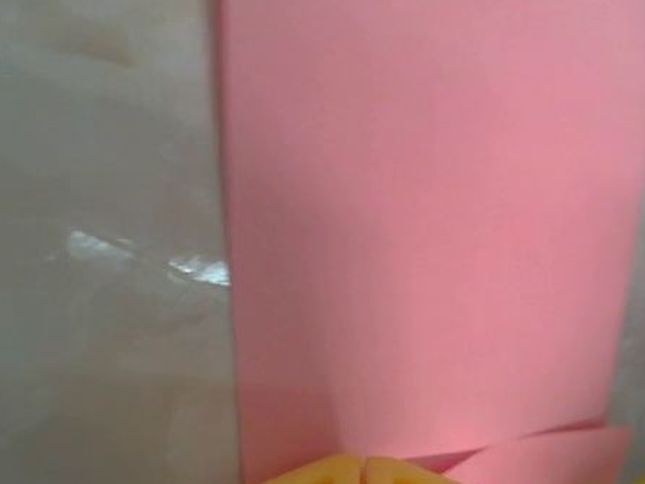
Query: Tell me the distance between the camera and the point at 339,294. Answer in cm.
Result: Approx. 9.1 centimeters.
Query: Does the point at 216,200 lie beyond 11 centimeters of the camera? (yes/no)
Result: No.
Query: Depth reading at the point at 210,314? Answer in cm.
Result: Approx. 8.1 centimeters.
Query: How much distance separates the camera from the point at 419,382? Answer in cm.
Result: Approx. 10.2 centimeters.
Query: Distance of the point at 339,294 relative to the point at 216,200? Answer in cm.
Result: Approx. 2.5 centimeters.
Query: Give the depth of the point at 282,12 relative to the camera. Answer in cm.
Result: Approx. 8.1 centimeters.
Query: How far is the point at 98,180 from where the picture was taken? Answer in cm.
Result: Approx. 7.2 centimeters.
